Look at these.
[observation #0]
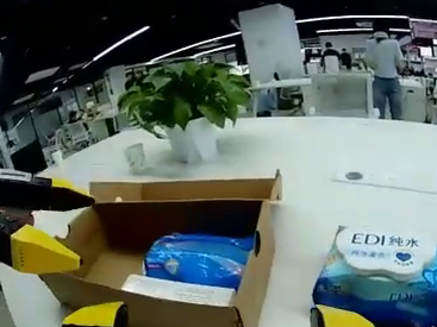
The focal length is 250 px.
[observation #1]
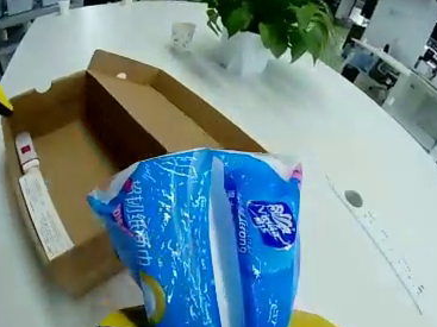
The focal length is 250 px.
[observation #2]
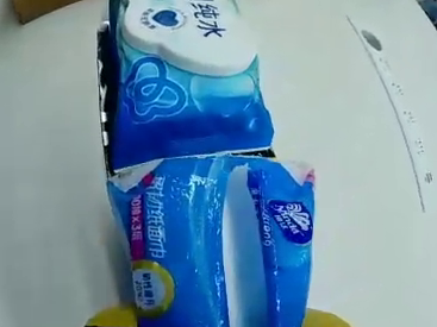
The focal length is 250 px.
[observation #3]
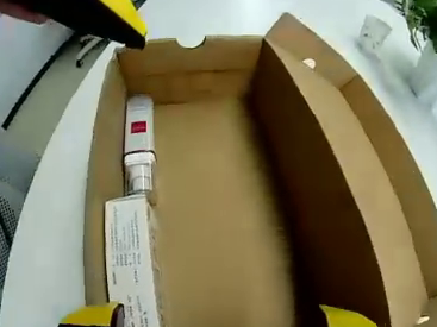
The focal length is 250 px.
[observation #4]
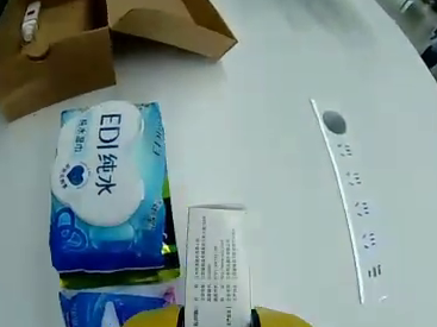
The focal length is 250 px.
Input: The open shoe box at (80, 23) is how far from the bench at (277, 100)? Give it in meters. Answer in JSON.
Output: {"value_m": 0.339}
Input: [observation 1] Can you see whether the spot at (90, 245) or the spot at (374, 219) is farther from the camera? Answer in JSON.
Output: {"value": "spot at (374, 219)"}
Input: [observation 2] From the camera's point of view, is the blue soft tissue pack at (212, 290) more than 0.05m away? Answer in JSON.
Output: {"value": true}
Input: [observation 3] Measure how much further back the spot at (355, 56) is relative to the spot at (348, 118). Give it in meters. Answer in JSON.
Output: {"value_m": 0.182}
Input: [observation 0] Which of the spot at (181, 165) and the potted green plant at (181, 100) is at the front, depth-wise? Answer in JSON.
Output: {"value": "potted green plant at (181, 100)"}
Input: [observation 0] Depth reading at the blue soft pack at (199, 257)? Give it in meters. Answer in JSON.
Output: {"value_m": 0.254}
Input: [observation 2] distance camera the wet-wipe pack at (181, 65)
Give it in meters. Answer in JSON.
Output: {"value_m": 0.116}
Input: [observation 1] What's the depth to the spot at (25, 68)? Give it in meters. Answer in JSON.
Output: {"value_m": 0.517}
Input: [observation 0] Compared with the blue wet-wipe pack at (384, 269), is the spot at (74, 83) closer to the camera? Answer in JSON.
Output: {"value": false}
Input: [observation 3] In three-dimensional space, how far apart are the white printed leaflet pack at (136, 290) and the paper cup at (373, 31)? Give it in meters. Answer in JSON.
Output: {"value_m": 0.627}
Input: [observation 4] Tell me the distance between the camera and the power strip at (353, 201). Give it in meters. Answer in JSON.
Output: {"value_m": 0.289}
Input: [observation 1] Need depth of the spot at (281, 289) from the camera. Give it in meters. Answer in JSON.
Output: {"value_m": 0.075}
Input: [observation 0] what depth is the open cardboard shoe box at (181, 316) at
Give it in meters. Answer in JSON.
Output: {"value_m": 0.176}
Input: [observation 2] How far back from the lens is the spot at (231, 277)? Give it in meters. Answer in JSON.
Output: {"value_m": 0.072}
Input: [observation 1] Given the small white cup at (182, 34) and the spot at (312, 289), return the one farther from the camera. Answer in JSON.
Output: {"value": "small white cup at (182, 34)"}
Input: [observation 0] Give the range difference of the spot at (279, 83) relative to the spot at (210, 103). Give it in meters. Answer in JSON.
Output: {"value_m": 2.906}
